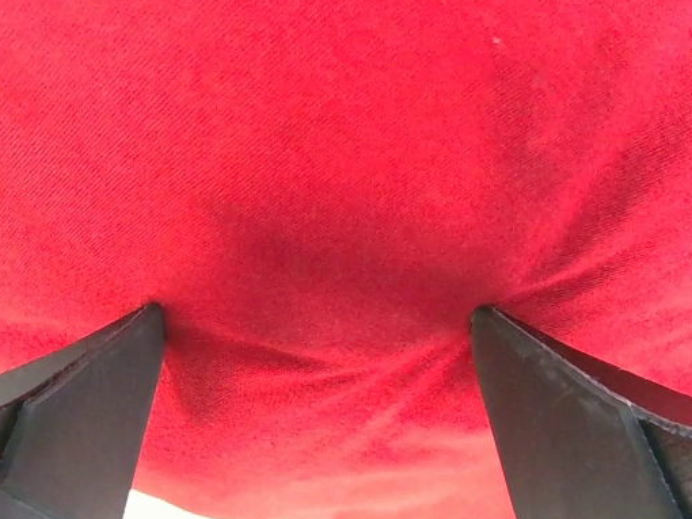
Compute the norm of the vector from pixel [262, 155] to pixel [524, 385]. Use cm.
It comes to 7.3 centimetres.
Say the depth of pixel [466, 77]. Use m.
Roughly 0.103 metres from the viewpoint.
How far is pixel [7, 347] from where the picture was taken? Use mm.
About 139 millimetres from the camera.
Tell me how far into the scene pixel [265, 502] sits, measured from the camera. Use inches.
Maybe 7.1 inches.
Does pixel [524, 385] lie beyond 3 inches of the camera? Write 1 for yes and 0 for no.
1
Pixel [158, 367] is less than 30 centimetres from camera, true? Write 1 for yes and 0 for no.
1
